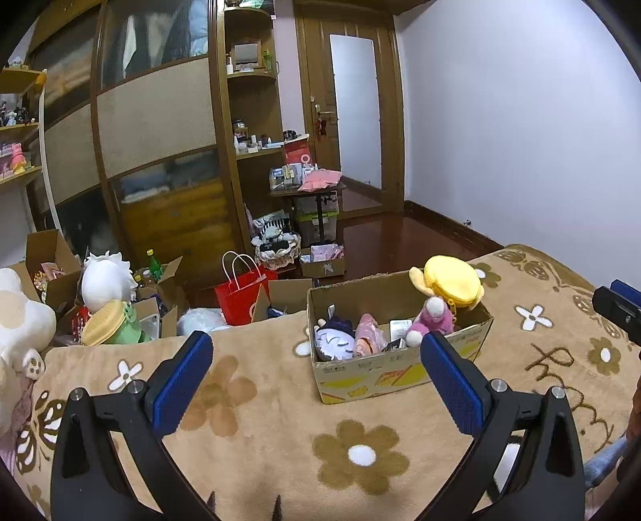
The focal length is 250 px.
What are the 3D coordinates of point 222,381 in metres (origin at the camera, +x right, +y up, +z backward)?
(-0.153, -0.193, -0.347)

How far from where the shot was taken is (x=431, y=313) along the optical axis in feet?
0.795

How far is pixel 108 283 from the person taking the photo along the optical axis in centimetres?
61.6

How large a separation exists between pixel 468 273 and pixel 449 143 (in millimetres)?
1761

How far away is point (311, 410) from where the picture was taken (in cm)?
30.3

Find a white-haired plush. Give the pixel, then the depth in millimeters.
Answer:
[105,280], 609 millimeters

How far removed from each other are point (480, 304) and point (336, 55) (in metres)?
2.070

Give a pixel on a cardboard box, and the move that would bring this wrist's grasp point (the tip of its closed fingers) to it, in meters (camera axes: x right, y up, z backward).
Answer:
(400, 372), offset (0.107, -0.106, -0.152)

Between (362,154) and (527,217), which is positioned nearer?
(527,217)

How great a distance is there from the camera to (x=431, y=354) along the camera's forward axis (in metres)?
0.094

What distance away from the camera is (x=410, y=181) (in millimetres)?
2148

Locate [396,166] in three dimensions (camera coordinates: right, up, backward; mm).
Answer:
(720, 866, -2052)

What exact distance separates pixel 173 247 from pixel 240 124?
797 millimetres

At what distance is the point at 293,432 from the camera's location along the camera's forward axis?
10.70 inches

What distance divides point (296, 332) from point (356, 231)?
160.7 cm

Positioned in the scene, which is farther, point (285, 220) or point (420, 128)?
point (420, 128)

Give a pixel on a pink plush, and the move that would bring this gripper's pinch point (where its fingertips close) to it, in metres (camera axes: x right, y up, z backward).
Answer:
(431, 320), offset (0.126, -0.029, -0.117)

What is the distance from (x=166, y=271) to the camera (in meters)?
0.922

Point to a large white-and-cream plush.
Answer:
[16, 320]

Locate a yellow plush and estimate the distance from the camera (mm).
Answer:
(452,280), 272 mm

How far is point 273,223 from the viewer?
4.474 feet

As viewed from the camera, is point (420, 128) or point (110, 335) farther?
point (420, 128)

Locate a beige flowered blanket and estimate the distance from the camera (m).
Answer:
(280, 421), 0.288 m
